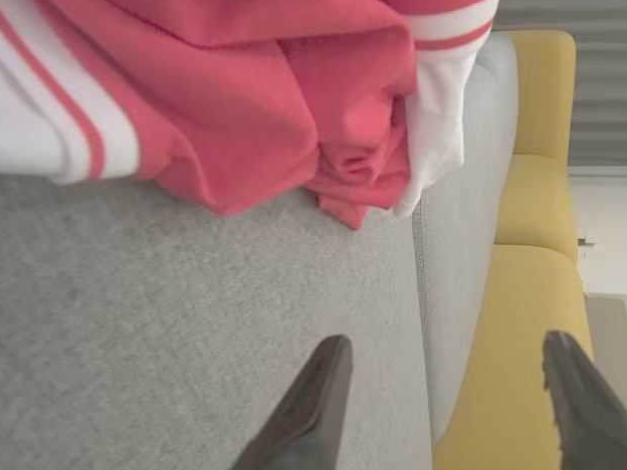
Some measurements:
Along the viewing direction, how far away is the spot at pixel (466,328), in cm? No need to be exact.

90 cm

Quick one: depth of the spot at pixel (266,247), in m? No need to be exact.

0.19 m

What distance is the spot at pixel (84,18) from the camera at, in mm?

111 mm

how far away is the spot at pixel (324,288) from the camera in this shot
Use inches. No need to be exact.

9 in

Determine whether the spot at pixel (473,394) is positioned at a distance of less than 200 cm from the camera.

Yep

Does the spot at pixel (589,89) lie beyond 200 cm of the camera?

Yep

